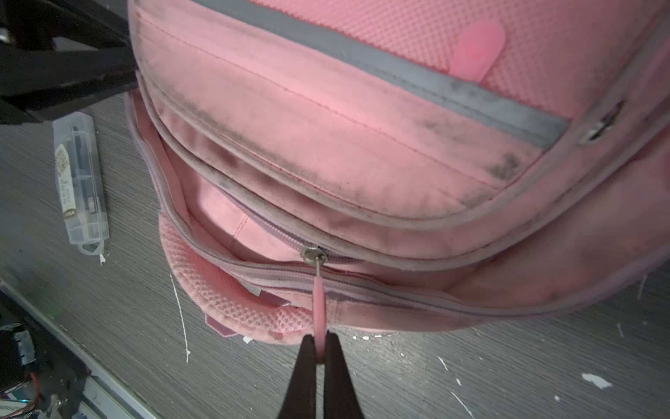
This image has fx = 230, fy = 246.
**Question:** Jaw opening for the pink strap at (480, 44)?
**Answer:** About 0.013 m.

